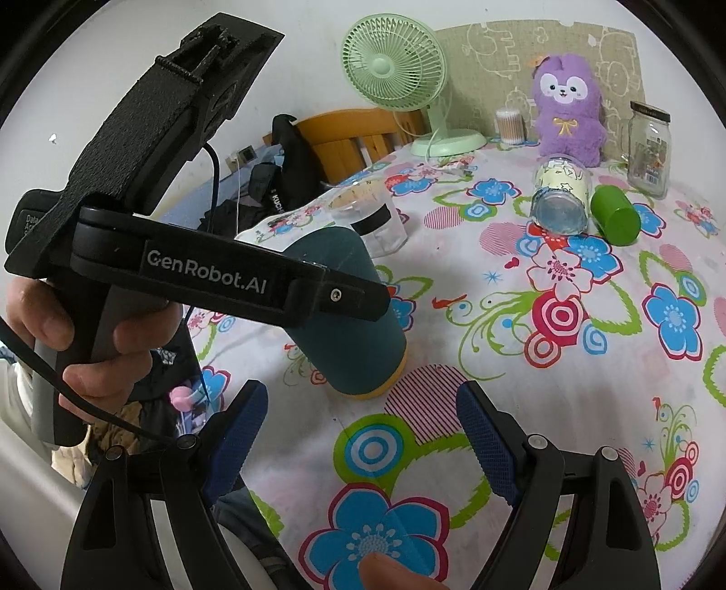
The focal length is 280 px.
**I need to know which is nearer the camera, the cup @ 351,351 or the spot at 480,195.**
The cup @ 351,351.

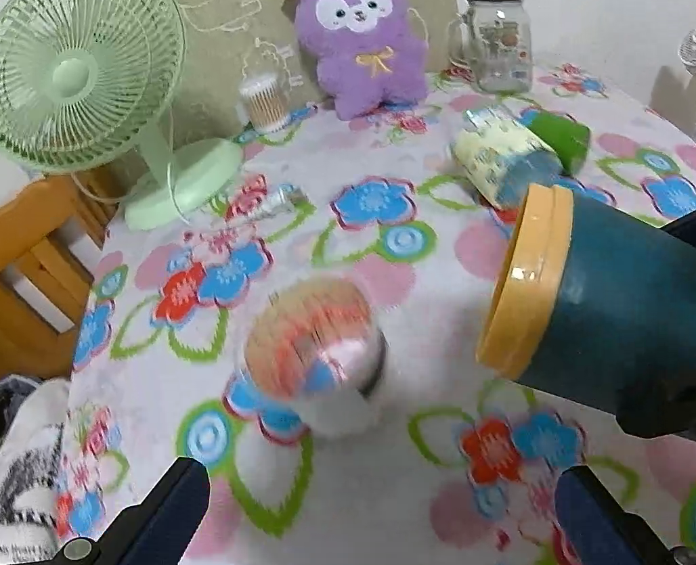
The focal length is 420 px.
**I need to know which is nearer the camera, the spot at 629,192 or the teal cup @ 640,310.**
The teal cup @ 640,310.

